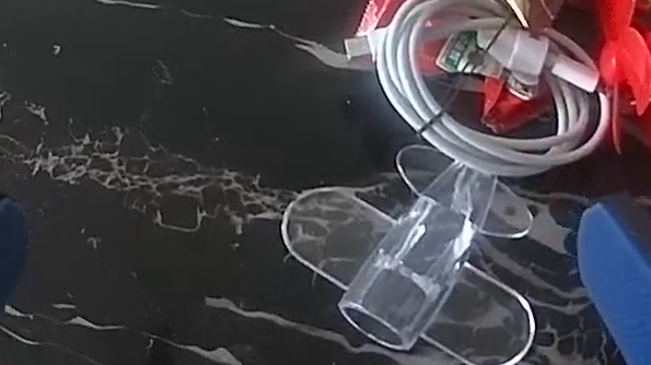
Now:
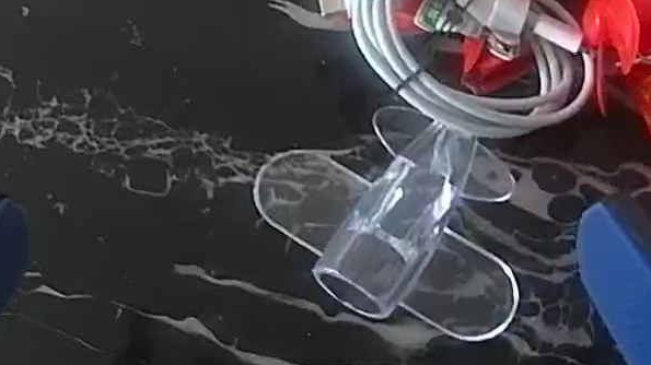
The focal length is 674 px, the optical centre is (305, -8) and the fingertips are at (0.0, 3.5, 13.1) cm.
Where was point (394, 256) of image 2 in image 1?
[416, 290]
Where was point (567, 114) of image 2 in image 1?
[583, 152]
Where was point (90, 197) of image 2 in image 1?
[122, 232]
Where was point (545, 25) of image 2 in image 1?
[563, 65]
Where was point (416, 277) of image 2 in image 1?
[437, 310]
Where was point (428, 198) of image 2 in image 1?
[449, 235]
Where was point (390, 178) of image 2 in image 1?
[413, 216]
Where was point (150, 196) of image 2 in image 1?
[181, 231]
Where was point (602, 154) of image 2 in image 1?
[616, 189]
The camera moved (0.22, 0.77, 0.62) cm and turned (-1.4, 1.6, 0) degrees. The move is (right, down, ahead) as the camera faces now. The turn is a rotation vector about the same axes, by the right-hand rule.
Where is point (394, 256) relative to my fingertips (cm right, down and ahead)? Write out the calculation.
In image 1: (416, 290)
Lens distortion: too large to triangulate
Estimated depth ~ 14.9 cm
Right of the camera ~ 2.1 cm
Down from the camera ~ 6.2 cm
From the fingertips = (right, down, depth) - fingertips = (2.1, 6.2, 14.9) - (0.0, 3.5, 13.1) = (2.1, 2.7, 1.8) cm
Is that point where the fingertips would close? no
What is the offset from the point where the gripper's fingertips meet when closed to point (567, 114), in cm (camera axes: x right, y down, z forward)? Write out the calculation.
In image 1: (583, 152)
Lens distortion: too large to triangulate
Estimated depth ~ 17.6 cm
Right of the camera ~ 7.3 cm
Down from the camera ~ 3.4 cm
From the fingertips = (right, down, depth) - fingertips = (7.3, 3.4, 17.6) - (0.0, 3.5, 13.1) = (7.3, -0.1, 4.5) cm
Is that point where the fingertips would close? no
